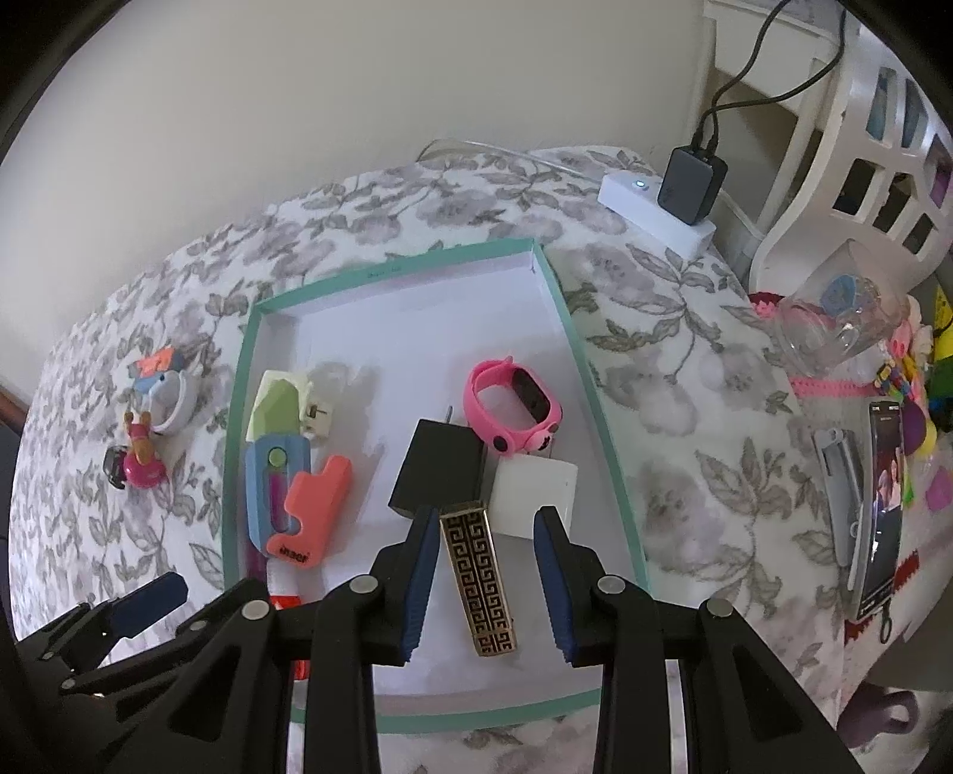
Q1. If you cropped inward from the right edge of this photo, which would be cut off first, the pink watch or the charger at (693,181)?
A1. The charger.

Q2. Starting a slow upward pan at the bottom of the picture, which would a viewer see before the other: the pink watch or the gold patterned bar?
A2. The gold patterned bar.

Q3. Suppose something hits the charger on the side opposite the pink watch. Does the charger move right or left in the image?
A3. Left.

